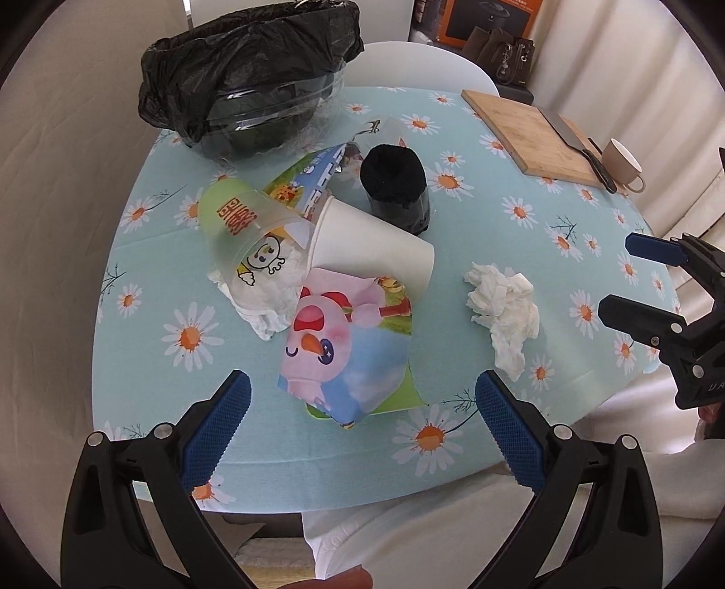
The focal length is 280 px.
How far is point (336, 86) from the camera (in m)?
0.256
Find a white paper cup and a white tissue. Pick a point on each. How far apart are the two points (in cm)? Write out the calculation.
White paper cup: pixel (351, 242), depth ≈ 19.1 cm
White tissue: pixel (502, 301), depth ≈ 21.2 cm
Offset in the image plane ≈ 13.1 cm
Depth offset = 21.2 - 19.1 = 2.1 cm
Straight-line distance = √(offset in the image plane² + depth offset²) = √(13.1² + 2.1²) = 13.3 cm
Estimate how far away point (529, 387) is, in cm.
21.8
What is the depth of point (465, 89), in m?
0.455
